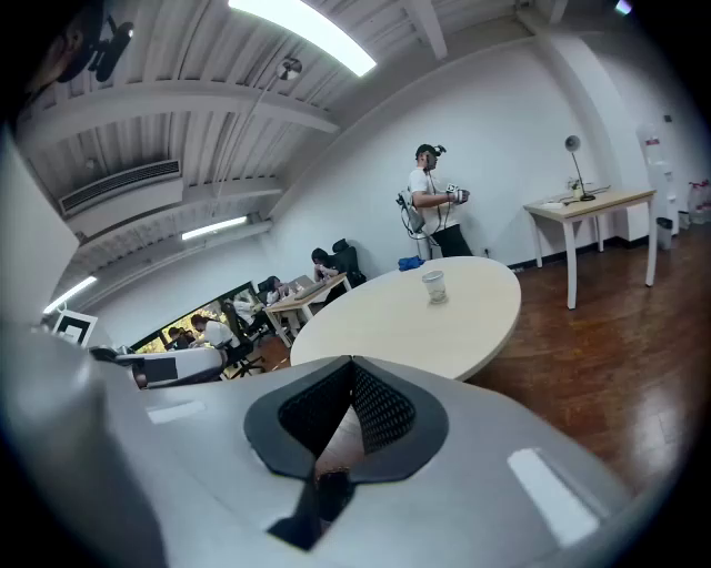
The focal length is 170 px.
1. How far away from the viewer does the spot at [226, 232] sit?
It's roughly 273.9 cm from the lens.
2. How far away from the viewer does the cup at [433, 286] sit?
It's roughly 44.5 cm from the lens.
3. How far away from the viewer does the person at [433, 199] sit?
It's roughly 103.0 cm from the lens.
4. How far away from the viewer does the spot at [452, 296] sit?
It's roughly 46.7 cm from the lens.
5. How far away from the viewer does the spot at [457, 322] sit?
It's roughly 35.2 cm from the lens.
